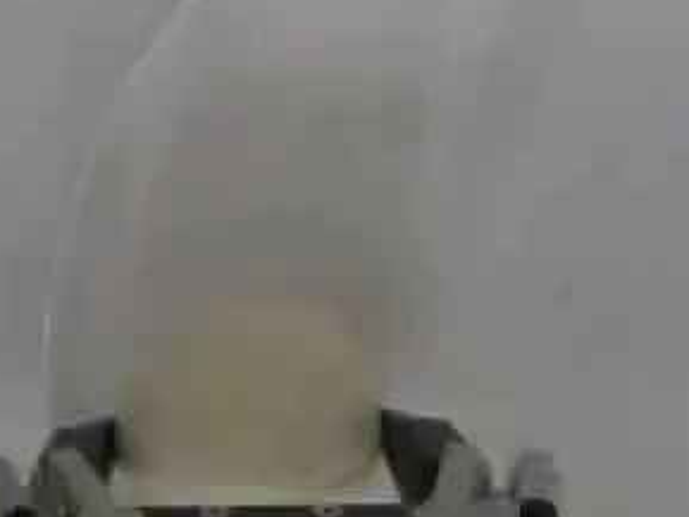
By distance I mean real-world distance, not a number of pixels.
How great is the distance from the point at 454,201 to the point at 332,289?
1.73 inches

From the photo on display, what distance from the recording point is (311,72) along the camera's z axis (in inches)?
8.71

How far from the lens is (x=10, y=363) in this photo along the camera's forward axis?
24.1 cm

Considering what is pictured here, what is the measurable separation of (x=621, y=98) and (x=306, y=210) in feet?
0.30

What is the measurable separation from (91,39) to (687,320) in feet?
0.65

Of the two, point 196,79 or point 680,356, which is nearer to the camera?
point 196,79

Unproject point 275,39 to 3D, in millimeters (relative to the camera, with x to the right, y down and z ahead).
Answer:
(-20, -61, 216)

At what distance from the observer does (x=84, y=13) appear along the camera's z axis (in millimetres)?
231

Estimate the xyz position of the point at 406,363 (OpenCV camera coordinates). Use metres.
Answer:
(0.018, 0.032, 0.243)

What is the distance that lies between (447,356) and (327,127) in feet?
0.26

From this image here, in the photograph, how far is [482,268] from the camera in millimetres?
240

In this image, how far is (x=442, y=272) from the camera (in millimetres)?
240

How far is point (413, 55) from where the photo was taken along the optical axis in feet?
0.74

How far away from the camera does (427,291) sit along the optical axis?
24.0 cm

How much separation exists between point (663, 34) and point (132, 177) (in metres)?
0.15

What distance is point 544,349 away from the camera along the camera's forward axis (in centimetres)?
24.4

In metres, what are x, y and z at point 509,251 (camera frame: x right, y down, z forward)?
(0.047, -0.002, 0.240)

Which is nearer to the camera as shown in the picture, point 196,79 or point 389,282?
point 196,79

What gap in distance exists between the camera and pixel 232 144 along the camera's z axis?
223 millimetres

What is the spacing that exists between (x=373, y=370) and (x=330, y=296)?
0.087ft

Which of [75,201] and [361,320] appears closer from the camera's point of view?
[75,201]
